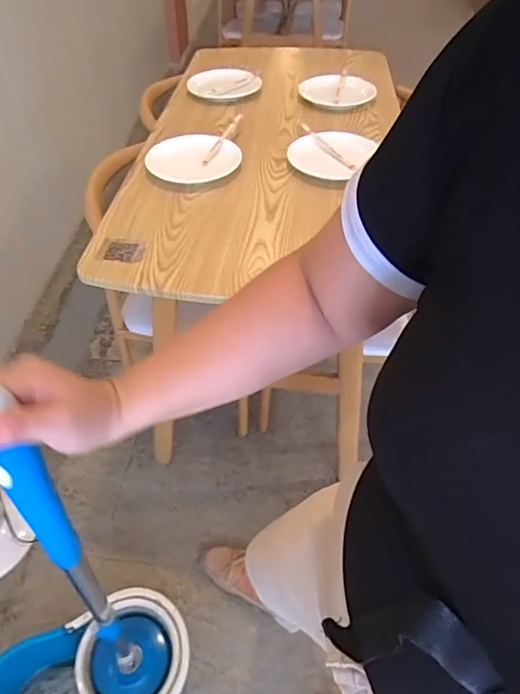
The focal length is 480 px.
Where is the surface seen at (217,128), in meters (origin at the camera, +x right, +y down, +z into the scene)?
(-0.102, -0.512, 1.077)

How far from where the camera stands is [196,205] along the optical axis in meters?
0.875

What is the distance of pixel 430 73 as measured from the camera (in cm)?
25.2

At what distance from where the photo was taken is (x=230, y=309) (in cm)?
37.7

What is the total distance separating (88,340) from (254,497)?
2.408 feet

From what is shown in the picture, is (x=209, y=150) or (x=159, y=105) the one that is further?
(x=159, y=105)

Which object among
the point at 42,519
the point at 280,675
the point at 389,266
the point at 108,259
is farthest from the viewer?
the point at 280,675

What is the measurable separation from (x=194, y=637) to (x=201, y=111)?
3.934 ft

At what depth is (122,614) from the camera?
940 mm

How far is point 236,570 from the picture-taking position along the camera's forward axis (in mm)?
1099

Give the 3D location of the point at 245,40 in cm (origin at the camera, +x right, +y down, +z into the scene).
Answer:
(-8.0, -153.5, 228.4)

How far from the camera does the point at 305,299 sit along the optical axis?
0.371m

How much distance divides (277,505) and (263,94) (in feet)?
3.404

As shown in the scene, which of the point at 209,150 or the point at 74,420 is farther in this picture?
the point at 209,150

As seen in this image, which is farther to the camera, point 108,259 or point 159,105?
point 159,105

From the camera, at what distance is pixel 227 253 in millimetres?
782

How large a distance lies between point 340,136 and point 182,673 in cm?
108.3

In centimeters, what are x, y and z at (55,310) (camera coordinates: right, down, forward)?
(-68.6, -12.8, 155.2)

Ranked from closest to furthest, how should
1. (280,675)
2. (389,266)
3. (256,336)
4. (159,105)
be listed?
1. (389,266)
2. (256,336)
3. (280,675)
4. (159,105)

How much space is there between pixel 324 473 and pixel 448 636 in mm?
1004

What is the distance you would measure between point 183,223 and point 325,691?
0.960 metres

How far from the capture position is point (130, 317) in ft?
3.650

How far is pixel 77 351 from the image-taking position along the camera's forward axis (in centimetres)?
148.9
